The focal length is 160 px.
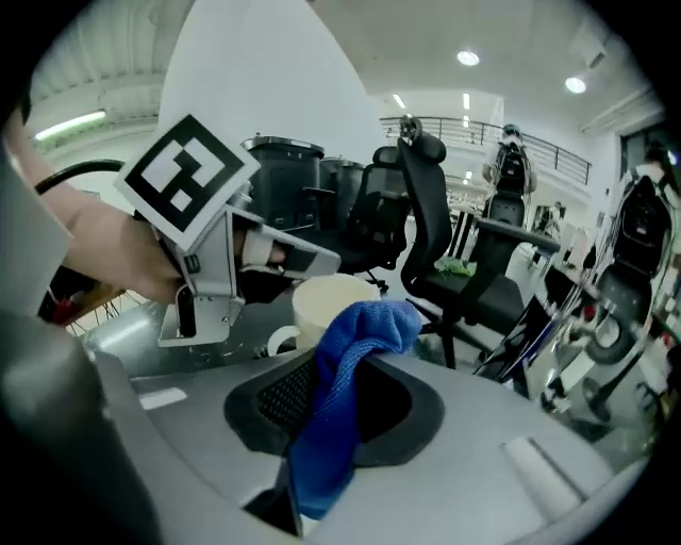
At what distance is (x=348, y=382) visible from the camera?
79mm

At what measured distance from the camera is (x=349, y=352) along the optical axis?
8.5 cm

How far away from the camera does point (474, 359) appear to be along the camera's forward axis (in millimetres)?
695

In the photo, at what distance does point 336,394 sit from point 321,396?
15 mm

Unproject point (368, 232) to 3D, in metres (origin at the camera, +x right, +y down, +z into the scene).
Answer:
(0.202, -0.269, 1.128)

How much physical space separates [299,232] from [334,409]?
108.6 centimetres

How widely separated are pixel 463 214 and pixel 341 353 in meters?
2.410

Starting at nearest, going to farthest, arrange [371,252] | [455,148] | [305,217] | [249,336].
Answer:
[249,336], [371,252], [305,217], [455,148]

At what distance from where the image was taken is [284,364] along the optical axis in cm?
7.4

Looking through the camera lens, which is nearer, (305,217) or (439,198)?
(439,198)

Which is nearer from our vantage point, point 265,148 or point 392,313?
point 392,313

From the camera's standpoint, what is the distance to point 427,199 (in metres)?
0.578

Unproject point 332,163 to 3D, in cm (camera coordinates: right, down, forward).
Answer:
(-7.3, -97.6, 131.4)

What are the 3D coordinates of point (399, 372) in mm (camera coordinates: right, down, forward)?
(28, 49, 67)

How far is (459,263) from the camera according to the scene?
27.88 inches

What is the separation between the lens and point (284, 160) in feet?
2.608

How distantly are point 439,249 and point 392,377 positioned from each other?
0.800m

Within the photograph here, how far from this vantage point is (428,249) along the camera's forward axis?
585mm

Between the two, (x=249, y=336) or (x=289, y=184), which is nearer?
(x=249, y=336)

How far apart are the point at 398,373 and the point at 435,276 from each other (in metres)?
0.689

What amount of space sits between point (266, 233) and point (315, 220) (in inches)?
43.23

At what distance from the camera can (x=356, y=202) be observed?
3.723 feet

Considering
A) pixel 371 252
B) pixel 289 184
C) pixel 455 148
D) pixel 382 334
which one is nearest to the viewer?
pixel 382 334
